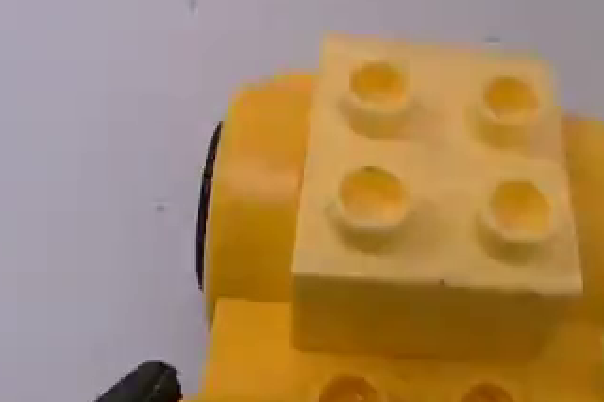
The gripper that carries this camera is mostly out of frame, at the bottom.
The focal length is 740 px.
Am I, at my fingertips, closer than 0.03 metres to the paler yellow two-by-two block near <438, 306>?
Yes
